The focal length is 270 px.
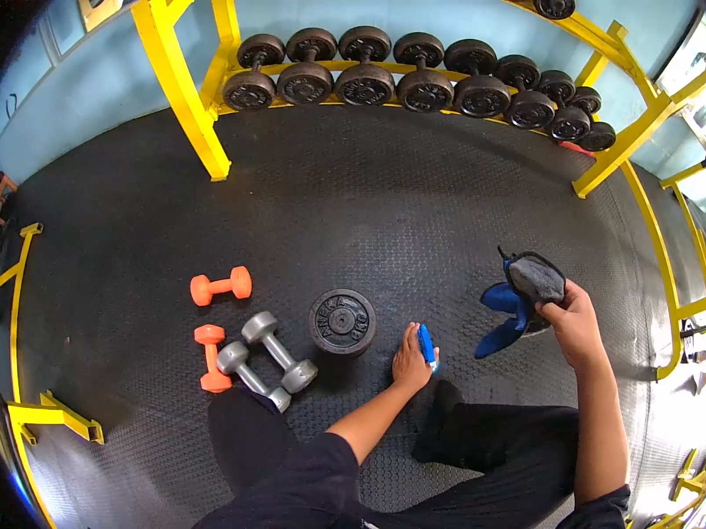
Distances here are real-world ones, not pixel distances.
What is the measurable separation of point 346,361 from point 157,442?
680 mm

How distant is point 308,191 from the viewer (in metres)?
0.851

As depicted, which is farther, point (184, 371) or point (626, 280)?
point (626, 280)

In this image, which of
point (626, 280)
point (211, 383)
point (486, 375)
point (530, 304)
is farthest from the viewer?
point (626, 280)

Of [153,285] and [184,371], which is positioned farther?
[153,285]

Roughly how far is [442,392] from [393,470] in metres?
0.261

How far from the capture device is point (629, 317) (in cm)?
72.7

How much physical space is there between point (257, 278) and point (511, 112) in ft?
3.078

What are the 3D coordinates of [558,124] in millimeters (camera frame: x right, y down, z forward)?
(686, -490, 637)

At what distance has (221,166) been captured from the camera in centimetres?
81.3

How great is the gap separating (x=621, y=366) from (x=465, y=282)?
898 mm

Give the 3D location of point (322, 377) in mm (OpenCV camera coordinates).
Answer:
(-82, 292, 658)

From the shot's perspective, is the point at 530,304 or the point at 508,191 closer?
the point at 530,304

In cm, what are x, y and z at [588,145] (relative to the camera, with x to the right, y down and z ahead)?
(90.9, -47.8, 68.6)

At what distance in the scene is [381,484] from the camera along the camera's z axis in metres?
0.554

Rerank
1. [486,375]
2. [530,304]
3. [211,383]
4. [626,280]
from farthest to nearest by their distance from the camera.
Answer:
[626,280]
[486,375]
[211,383]
[530,304]

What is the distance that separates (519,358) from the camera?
0.675 meters

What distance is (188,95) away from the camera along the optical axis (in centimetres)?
53.5

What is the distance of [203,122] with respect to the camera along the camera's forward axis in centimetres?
65.2

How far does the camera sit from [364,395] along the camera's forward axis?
65.2 centimetres

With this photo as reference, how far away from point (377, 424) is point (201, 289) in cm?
56.3

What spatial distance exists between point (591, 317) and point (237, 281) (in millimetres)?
738

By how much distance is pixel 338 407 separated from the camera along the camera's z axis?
0.635 meters
